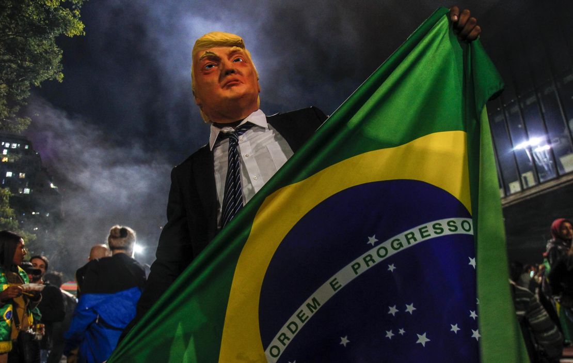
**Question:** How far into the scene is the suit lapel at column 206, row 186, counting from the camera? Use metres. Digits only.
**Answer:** 1.63

